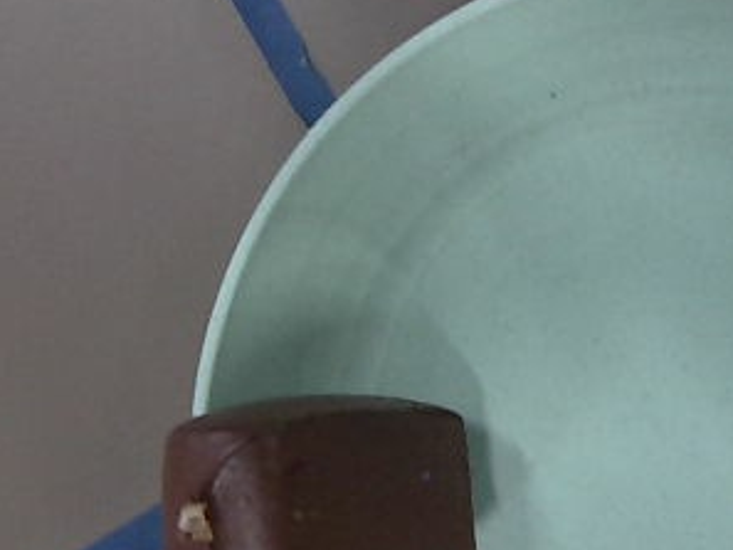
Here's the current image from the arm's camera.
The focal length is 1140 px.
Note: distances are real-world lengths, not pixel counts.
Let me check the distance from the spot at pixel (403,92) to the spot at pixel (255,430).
7.6 cm
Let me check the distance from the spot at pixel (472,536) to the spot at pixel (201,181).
10.2 cm
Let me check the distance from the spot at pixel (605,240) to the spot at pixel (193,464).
9.6 cm
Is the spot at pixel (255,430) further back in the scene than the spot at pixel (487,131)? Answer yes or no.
no
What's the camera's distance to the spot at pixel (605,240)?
23.6 cm
